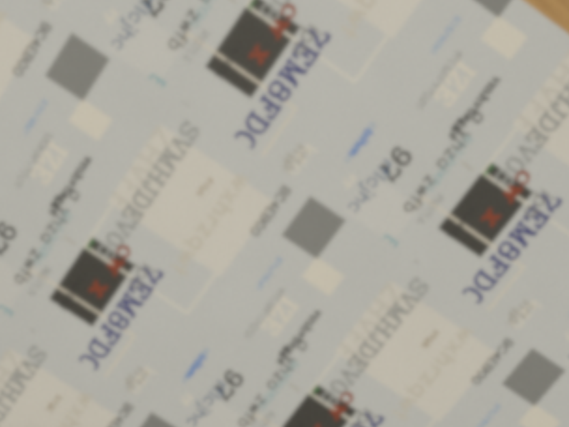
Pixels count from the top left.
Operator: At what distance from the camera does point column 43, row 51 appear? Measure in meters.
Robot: 0.144 meters
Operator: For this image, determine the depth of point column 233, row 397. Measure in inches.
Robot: 6.4 inches
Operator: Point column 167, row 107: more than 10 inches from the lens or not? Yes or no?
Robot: no
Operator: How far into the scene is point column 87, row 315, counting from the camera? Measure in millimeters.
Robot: 155 millimeters
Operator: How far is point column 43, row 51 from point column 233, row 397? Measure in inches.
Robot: 3.0 inches
